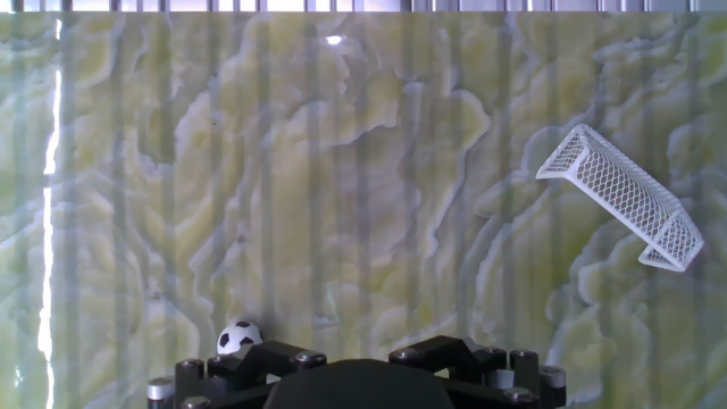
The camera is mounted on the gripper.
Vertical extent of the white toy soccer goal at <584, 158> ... 6 cm.
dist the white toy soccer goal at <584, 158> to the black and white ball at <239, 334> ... 28 cm.
